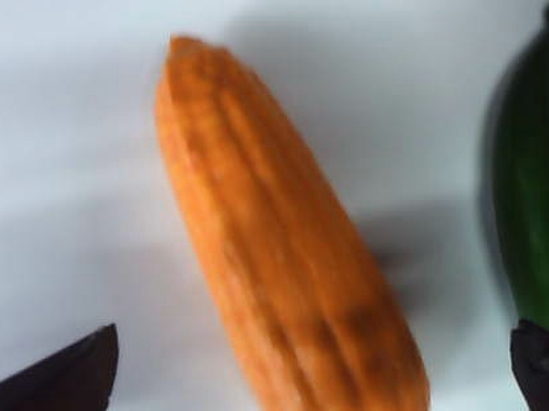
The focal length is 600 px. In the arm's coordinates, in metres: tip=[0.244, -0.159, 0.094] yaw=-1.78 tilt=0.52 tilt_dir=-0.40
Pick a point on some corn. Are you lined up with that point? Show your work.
Corn: pixel (282, 261)
Going straight down, the gripper lands at: (312, 340)
Gap right in the picture ~ -0.007 m
Gap up in the picture ~ 0.019 m
Picture right, in the arm's axes = (cos(yaw), sin(yaw)) = (cos(-1.78), sin(-1.78)) = (-0.208, -0.978)
Picture up, in the arm's axes = (-sin(yaw), cos(yaw)) = (0.978, -0.208)
Move = gap right * picture right + gap up * picture up = -0.007 * (-0.208, -0.978) + 0.019 * (0.978, -0.208) = (0.020, 0.003) m
Target = tip + move = (0.244, -0.159) + (0.020, 0.003) = (0.264, -0.156) m
Distance to move = sqrt(0.020**2 + 0.003**2) = 0.02022 m
Lined up (within 0.02 m)? 0.02022 >= 0.02, so no
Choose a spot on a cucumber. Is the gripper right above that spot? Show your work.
Cucumber: pixel (545, 208)
Going straight down, the gripper lands at: (312, 340)
Gap right in the picture ~ 0.079 m
Gap up in the picture ~ 0.039 m
Picture right, in the arm's axes = (cos(yaw), sin(yaw)) = (cos(-1.78), sin(-1.78)) = (-0.208, -0.978)
Picture up, in the arm's axes = (-sin(yaw), cos(yaw)) = (0.978, -0.208)
Move = gap right * picture right + gap up * picture up = 0.079 * (-0.208, -0.978) + 0.039 * (0.978, -0.208) = (0.022, -0.085) m
Target = tip + move = (0.244, -0.159) + (0.022, -0.085) = (0.266, -0.244) m
Distance to move = sqrt(0.022**2 + (-0.085)**2) = 0.088 m
Lined up (within 0.02 m)? 0.088 >= 0.02, so no
